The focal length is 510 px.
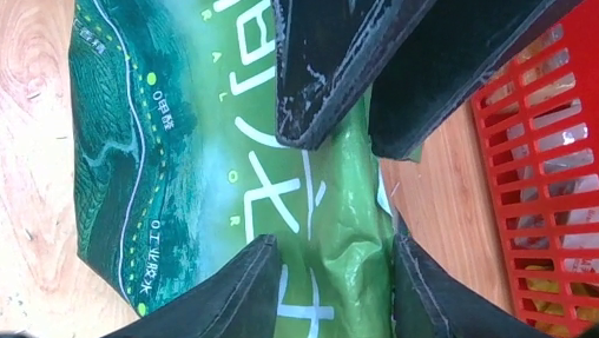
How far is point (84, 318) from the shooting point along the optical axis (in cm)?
27.5

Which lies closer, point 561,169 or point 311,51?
point 311,51

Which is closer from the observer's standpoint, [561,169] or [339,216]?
[339,216]

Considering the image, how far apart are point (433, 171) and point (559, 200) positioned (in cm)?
9.4

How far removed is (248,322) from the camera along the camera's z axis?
0.100 metres

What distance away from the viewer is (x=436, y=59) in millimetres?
129

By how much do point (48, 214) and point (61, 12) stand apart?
4.68 inches

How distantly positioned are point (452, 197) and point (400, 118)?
0.248m

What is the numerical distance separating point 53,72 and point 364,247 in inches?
9.63

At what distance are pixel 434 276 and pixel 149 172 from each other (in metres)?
0.117

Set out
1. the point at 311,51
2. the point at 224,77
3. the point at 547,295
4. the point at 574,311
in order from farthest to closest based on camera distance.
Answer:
the point at 547,295 > the point at 574,311 > the point at 224,77 > the point at 311,51

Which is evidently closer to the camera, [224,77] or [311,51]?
[311,51]

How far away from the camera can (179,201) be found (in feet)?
0.562

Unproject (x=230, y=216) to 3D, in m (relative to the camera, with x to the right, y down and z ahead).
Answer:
(-0.021, 0.015, 0.156)

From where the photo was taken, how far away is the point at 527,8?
11.3 cm

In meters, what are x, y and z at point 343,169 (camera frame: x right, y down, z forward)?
(0.011, 0.000, 0.125)

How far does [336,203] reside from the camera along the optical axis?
0.406 ft

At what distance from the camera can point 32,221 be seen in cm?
27.7

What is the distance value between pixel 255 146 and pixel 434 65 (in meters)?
0.058

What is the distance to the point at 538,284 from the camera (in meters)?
0.330

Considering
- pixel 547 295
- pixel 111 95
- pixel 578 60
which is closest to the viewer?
pixel 111 95

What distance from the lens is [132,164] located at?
0.193 meters

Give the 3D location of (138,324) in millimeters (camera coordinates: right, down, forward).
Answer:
(-27, 27, 87)
